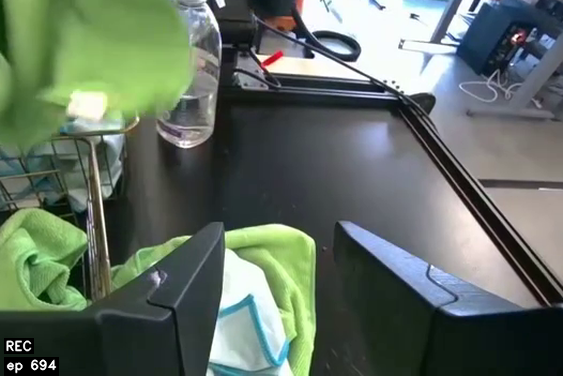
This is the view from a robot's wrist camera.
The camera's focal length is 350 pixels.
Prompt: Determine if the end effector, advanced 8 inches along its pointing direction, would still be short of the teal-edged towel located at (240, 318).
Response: no

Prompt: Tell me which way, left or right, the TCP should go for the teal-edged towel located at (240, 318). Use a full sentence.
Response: To reach the teal-edged towel located at (240, 318), the hand has to go left.

